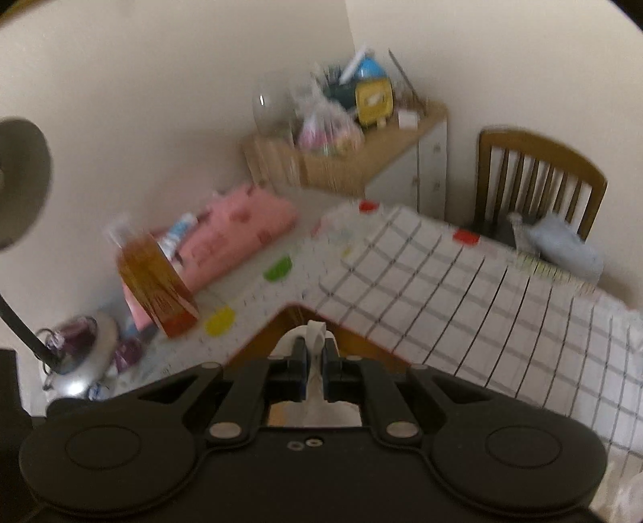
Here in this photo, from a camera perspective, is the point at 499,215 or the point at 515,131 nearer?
the point at 515,131

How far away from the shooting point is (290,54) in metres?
0.702

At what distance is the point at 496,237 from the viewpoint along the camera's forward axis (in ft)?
2.527

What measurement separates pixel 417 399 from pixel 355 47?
120.1 centimetres

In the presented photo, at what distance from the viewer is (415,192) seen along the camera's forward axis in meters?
0.804

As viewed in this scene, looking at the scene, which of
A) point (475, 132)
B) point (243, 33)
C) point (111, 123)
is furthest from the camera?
point (475, 132)

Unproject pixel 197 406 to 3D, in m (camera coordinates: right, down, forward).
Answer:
(-0.030, 0.033, 0.066)

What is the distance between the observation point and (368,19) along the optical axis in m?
0.766

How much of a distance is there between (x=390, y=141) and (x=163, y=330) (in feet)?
2.198

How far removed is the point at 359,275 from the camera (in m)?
0.416

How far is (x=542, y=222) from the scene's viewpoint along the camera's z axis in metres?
0.689

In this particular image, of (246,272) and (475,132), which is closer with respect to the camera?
(246,272)

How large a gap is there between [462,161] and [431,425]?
1.117 meters

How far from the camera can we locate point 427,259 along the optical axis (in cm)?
41.7

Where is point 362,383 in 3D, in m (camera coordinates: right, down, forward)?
(0.014, 0.032, 0.084)

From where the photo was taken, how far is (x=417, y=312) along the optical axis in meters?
0.358

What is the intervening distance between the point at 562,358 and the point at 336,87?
0.805 metres

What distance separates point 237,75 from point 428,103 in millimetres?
644

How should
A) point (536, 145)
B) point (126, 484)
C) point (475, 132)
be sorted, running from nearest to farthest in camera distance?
point (126, 484) → point (536, 145) → point (475, 132)

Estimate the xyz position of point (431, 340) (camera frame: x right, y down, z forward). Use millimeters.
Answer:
(135, 78, 328)

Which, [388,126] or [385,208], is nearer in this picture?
[385,208]

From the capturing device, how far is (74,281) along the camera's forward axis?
0.490 metres

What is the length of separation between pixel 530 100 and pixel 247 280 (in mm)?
970
